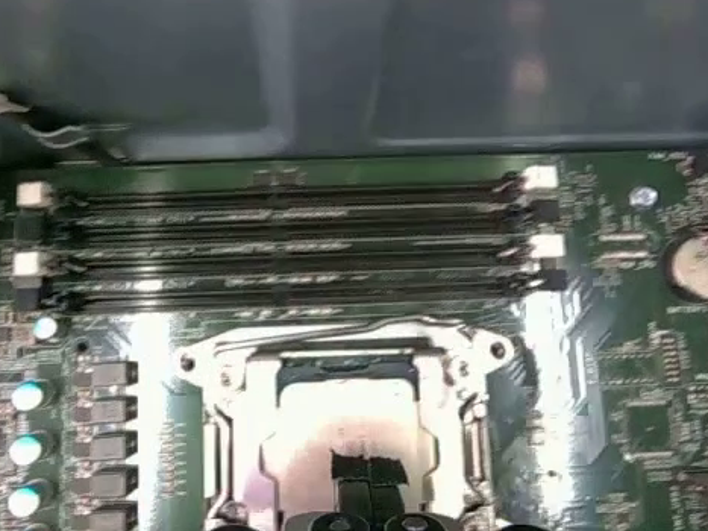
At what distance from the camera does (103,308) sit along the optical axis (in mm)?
182

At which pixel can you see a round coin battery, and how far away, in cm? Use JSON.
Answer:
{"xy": [699, 264], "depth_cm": 19.1}

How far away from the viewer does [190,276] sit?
0.184 m

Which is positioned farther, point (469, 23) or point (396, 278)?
point (396, 278)

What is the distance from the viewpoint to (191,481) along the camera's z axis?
177 mm

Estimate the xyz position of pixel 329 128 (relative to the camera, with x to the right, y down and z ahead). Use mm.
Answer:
(-7, -40, 175)

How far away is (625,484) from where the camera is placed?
0.611 ft

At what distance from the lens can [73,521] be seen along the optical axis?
6.80 inches

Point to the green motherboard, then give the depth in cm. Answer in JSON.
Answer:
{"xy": [664, 383], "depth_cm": 19.2}

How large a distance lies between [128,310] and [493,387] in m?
0.115

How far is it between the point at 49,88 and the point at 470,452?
15.2cm

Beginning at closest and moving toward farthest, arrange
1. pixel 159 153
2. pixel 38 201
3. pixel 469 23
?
pixel 469 23
pixel 38 201
pixel 159 153

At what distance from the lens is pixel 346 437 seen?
17.5 cm

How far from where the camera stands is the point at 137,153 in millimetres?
187

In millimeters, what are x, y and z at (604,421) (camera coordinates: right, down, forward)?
(77, 48, 188)

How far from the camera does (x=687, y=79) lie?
0.154m

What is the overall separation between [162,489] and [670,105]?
18.4 cm

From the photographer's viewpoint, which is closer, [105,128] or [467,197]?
[105,128]

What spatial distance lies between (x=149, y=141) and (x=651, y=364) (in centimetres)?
17.1
